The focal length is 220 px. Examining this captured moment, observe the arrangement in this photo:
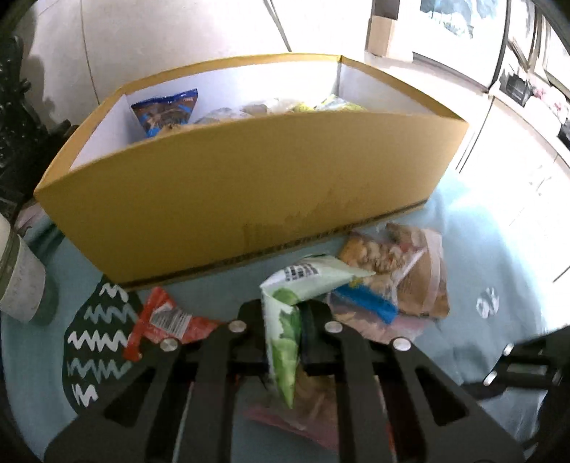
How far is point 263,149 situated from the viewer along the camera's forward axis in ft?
0.324

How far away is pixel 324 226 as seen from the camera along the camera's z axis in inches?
6.79

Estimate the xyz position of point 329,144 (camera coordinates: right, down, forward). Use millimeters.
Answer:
(23, -45, 109)

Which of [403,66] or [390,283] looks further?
[403,66]

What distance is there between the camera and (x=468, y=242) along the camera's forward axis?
7.80 inches

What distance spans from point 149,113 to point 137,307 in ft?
0.713

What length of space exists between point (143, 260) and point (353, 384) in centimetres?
14.3

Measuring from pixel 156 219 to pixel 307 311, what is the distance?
0.091m

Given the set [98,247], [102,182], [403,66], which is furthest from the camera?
[403,66]

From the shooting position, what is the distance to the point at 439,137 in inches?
5.19

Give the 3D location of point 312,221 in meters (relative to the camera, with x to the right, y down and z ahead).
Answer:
(0.020, -0.007, 0.160)

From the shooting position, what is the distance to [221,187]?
0.354 ft

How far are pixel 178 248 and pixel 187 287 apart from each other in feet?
0.149

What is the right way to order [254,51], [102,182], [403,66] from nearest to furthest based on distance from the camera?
[102,182] < [254,51] < [403,66]

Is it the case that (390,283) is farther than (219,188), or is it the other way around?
(390,283)

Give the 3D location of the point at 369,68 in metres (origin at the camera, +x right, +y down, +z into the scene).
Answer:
(0.111, -0.212, 0.218)

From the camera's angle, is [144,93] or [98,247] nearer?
[98,247]

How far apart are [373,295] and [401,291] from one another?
3.1 cm

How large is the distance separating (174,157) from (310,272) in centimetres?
7.8

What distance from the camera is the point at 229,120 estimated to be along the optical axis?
82 millimetres

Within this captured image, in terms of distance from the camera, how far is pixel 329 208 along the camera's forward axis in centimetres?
15.5

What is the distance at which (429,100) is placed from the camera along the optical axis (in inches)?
6.38

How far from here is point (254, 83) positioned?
0.257 m
